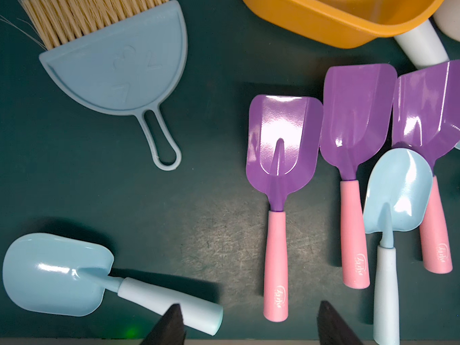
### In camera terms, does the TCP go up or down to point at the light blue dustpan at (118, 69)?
Shift up, then it points at the light blue dustpan at (118, 69).

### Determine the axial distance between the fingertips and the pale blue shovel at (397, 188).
It's 14.1 cm.

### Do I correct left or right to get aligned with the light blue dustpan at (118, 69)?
Left, no doubt.

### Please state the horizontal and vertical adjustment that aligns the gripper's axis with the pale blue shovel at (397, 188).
The sideways and vertical offset from the gripper's axis to the pale blue shovel at (397, 188) is 15.2 cm to the right and 3.3 cm down.

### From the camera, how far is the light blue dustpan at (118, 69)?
Approximately 19.3 cm.

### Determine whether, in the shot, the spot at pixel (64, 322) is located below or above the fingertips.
The spot at pixel (64, 322) appears below the fingertips in the shot.

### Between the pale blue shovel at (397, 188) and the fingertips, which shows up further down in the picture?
In the picture, the fingertips appear further down.

